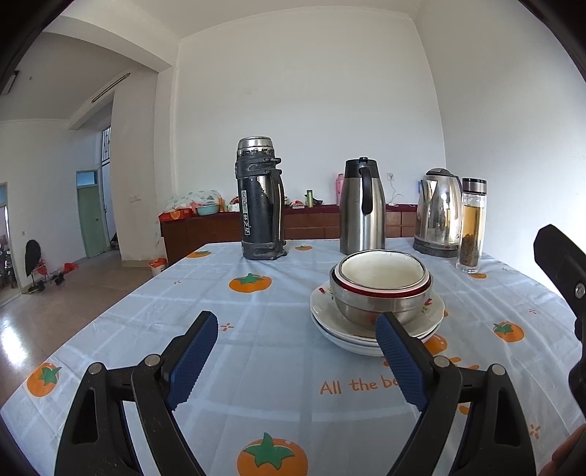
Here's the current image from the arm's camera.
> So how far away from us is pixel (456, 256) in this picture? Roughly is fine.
~0.5 m
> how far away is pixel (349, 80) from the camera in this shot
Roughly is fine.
~2.1 m
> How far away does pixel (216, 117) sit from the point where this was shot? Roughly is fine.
~2.4 m
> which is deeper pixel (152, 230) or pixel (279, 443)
Pixel (152, 230)
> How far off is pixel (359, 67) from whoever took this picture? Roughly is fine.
~2.0 m
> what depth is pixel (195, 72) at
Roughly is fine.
~2.3 m
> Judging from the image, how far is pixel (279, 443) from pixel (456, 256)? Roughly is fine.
~0.6 m
